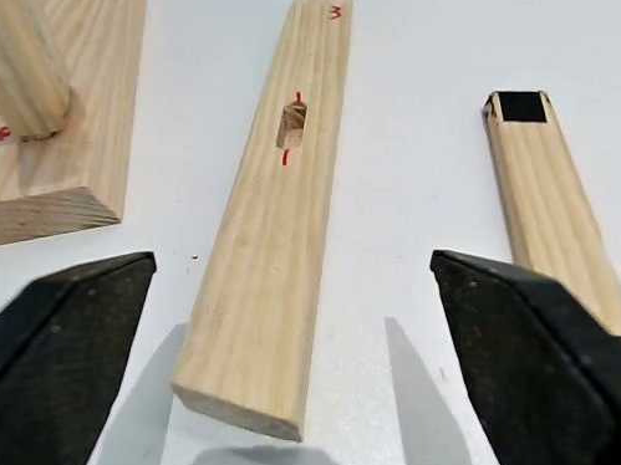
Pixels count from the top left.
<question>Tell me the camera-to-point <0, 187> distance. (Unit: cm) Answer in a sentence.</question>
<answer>The z-distance from the camera to point <0, 187> is 13.9 centimetres.</answer>
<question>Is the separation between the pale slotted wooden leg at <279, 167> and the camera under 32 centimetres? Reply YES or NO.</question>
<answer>YES.</answer>
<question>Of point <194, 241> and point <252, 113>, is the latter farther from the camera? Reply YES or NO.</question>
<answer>YES.</answer>
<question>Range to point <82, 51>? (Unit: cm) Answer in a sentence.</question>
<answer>Along the camera's viewing axis, point <82, 51> is 18.9 centimetres out.</answer>
